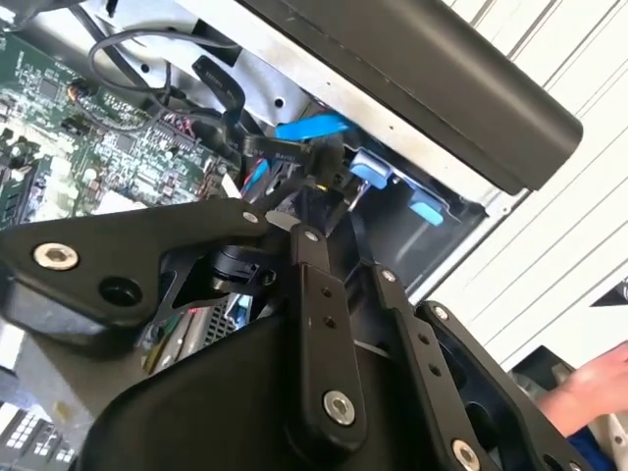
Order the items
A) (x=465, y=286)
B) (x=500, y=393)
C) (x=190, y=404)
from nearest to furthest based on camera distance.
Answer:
(x=190, y=404)
(x=500, y=393)
(x=465, y=286)

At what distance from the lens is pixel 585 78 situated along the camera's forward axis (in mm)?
290

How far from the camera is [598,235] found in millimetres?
363

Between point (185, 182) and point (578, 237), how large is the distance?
36.0 centimetres

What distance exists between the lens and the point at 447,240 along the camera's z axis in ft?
0.59

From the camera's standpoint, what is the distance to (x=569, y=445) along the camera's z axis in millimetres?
85

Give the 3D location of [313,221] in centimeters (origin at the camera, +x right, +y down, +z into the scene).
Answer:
(0.0, -0.4, 13.5)

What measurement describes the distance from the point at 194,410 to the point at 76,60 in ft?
0.99

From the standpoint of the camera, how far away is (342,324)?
86 millimetres

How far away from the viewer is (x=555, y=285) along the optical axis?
1.294ft

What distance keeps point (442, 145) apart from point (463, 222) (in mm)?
44

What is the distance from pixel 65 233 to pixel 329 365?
0.184 feet

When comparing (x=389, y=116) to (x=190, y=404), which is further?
(x=389, y=116)

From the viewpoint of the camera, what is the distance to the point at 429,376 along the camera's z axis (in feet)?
0.27

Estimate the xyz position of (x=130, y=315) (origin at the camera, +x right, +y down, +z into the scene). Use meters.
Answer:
(-0.031, 0.014, 0.066)

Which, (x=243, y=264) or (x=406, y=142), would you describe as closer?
(x=243, y=264)

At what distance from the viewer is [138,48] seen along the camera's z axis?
272mm
